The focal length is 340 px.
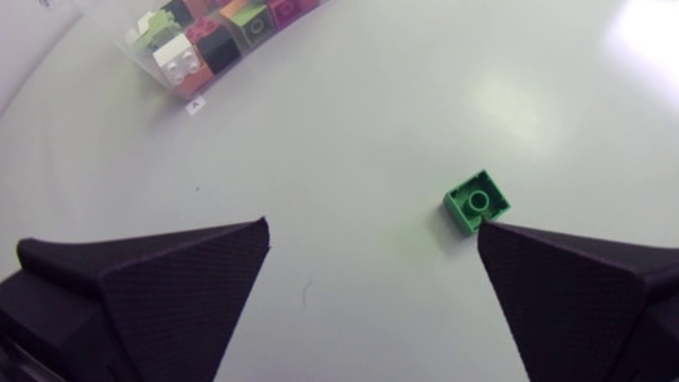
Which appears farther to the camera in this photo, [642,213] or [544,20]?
[544,20]

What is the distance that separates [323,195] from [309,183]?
14 millimetres

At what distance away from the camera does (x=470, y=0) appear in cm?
27.4

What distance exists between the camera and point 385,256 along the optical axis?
0.726 ft

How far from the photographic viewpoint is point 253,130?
0.26 m

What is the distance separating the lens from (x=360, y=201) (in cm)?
23.4

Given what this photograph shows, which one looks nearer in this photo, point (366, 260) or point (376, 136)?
point (366, 260)

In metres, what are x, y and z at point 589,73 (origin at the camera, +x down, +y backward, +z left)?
(-0.101, -0.233, -0.229)

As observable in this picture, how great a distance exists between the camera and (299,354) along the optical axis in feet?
0.69

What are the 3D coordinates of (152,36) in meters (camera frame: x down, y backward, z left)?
(-0.105, -0.198, 0.139)

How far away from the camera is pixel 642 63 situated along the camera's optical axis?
0.741ft

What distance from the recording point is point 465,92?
246 millimetres

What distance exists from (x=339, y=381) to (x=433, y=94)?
22.3cm

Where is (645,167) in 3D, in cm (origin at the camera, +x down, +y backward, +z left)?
(-0.9, -20.1, -26.1)

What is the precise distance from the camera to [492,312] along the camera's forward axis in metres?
0.20

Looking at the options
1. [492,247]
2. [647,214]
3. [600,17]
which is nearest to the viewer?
[492,247]

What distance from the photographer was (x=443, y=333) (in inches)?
7.89

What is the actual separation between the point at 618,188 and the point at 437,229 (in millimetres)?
159

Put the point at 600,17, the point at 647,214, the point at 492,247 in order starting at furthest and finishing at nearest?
the point at 600,17 → the point at 647,214 → the point at 492,247

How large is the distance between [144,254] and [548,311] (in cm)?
8.6

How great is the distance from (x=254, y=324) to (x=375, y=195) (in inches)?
4.96

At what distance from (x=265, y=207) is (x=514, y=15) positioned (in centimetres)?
28.8

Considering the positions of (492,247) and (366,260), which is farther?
(366,260)
